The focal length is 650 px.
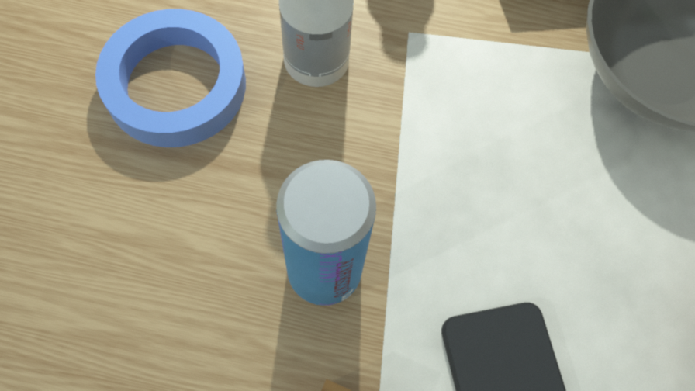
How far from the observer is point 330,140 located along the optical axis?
50.4cm

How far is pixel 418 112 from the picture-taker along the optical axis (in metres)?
0.513

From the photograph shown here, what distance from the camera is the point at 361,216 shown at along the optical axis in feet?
1.110

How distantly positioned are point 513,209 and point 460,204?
4.0 centimetres

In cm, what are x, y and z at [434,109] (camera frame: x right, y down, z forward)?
(6.9, -6.8, 51.5)

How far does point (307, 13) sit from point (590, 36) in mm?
211

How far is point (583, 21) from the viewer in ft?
1.825

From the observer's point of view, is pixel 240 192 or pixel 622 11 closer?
pixel 240 192

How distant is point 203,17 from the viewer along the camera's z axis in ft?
1.683

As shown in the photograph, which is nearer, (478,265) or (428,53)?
(478,265)

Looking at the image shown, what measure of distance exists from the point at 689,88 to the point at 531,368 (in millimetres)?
272

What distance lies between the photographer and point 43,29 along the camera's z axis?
1.741 feet

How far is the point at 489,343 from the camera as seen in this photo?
439 millimetres

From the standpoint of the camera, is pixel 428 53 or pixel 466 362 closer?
pixel 466 362

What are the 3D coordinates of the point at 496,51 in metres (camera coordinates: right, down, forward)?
(0.124, -0.119, 0.538)

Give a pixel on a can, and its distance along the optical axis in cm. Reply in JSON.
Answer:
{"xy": [325, 229], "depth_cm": 33.5}

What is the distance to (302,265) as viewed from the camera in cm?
36.9

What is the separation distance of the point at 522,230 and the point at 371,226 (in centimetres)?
18.2
